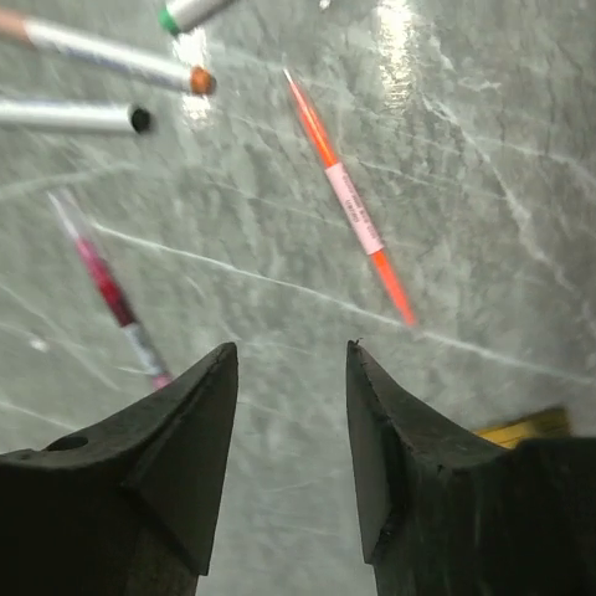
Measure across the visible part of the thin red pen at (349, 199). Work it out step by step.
True size ≈ 14.8 cm
Edge pixels: (284, 68), (412, 325)
Size in the image = √((412 − 284)² + (325 − 68)²) = 287 px
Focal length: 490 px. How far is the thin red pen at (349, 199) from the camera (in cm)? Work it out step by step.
Distance from the camera = focal length × true size / size in the image = 490 × 14.8 / 287 = 25.3 cm
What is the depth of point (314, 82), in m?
0.243
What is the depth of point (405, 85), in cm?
24.0
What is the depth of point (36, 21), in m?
0.247
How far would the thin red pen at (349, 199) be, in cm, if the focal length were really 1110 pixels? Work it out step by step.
Distance from the camera = focal length × true size / size in the image = 1110 × 14.8 / 287 = 57.2 cm
